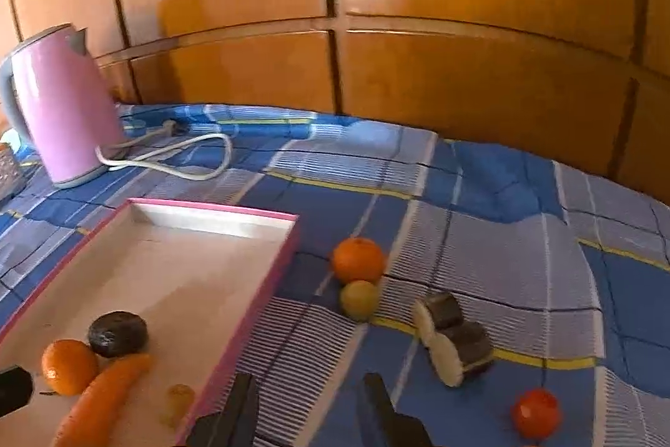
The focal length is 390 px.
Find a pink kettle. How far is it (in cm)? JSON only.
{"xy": [50, 83], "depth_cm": 38.8}
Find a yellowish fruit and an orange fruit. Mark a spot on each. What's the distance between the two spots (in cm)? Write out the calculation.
Yellowish fruit: pixel (358, 297), depth ≈ 25.4 cm
Orange fruit: pixel (70, 365), depth ≈ 20.6 cm
Offset in the image plane ≈ 18.8 cm
Depth offset = 25.4 − 20.6 = 4.8 cm
Straight-line distance = √(offset in the image plane² + depth offset²) = √(18.8² + 4.8²) = 19.4 cm
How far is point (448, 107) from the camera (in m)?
0.425
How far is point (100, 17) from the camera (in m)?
0.497
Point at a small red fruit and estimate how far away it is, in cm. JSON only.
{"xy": [535, 413], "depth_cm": 17.4}
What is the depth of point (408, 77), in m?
0.420
